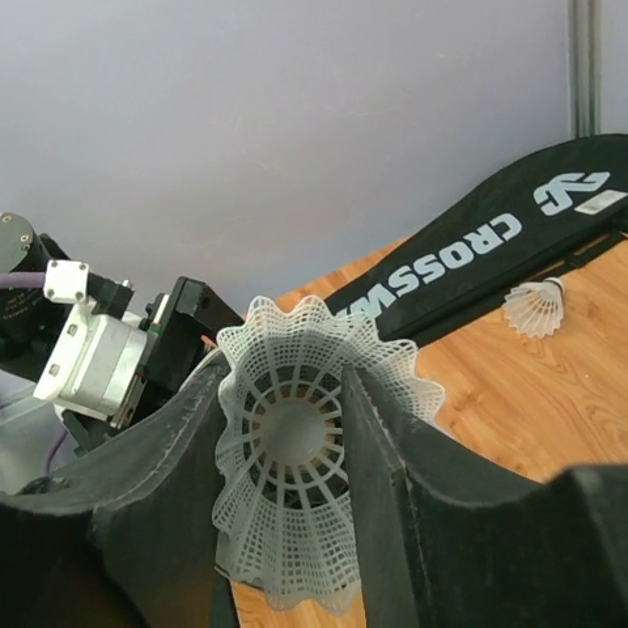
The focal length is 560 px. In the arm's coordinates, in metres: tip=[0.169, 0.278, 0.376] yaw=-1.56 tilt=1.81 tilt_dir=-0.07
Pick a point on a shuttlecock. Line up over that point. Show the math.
Shuttlecock: pixel (298, 445)
Where the gripper would land: (269, 378)
Gap right in the image ≈ 0.004 m
Gap up in the image ≈ -0.011 m
Image right, in the arm's axes = (cos(yaw), sin(yaw)) = (cos(-1.56), sin(-1.56)) = (0.011, -1.000)
Image up, in the arm's axes = (-sin(yaw), cos(yaw)) = (1.000, 0.011)
Move = gap right · image right + gap up · image up = 0.004 · (0.011, -1.000) + (-0.011) · (1.000, 0.011) = (-0.011, -0.004) m
Target = tip + move = (0.169, 0.278) + (-0.011, -0.004) = (0.158, 0.274) m
Length of the move = √((-0.011)² + (-0.004)²) = 0.012 m
Lined up to begin with (within 0.02 m)? 0.012 < 0.02, so yes
